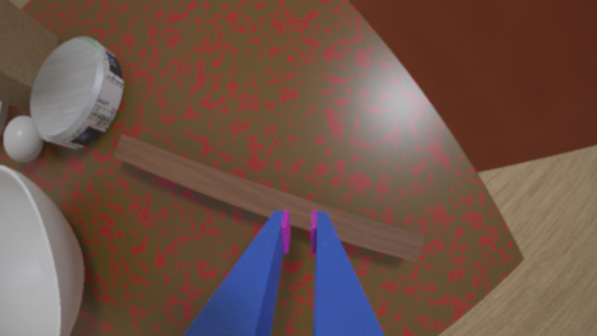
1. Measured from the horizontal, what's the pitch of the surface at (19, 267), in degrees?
51°.
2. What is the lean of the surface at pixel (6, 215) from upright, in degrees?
33°.
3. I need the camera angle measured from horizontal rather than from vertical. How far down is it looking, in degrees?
83°.
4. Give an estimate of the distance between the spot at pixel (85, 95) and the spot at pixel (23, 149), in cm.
8 cm.
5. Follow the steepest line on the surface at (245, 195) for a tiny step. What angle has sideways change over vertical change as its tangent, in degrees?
90°.
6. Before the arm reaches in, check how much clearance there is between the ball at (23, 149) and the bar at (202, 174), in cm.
9 cm.
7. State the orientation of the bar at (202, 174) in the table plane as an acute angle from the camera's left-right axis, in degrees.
18°.
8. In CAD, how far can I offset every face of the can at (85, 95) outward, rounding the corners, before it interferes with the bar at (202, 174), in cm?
3 cm.
